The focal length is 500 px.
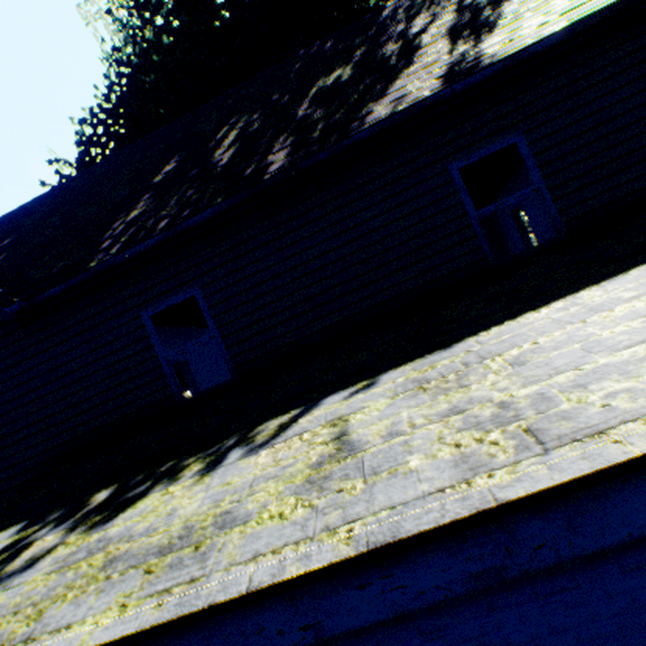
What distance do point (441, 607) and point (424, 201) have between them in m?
5.87

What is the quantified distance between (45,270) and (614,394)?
8573mm

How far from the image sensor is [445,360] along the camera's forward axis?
13.5 ft

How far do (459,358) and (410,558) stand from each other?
2109mm

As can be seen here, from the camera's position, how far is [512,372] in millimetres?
3269

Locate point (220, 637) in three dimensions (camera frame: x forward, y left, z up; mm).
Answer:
(2246, 490, -1498)

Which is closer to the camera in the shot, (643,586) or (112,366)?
(643,586)

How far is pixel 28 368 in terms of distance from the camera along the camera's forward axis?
7.89 m

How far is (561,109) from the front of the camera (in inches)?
275

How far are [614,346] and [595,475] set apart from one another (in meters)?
1.27

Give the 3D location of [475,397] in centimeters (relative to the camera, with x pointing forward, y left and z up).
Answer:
(314, -95, -48)

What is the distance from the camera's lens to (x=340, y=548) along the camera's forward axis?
7.10ft

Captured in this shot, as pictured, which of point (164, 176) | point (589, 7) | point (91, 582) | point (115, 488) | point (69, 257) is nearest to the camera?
point (91, 582)

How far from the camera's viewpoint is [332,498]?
2643 millimetres

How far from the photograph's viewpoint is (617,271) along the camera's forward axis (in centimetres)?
444

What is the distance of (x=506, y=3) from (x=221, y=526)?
919cm

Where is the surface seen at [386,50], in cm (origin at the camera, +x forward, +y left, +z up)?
(953, -114, 492)

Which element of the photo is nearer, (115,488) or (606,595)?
(606,595)

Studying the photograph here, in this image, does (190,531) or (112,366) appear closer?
(190,531)

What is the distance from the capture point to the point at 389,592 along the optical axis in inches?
84.9

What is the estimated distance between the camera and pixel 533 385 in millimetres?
2961

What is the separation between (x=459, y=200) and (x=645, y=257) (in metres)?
3.01

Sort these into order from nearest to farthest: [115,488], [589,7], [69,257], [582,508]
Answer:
1. [582,508]
2. [115,488]
3. [589,7]
4. [69,257]
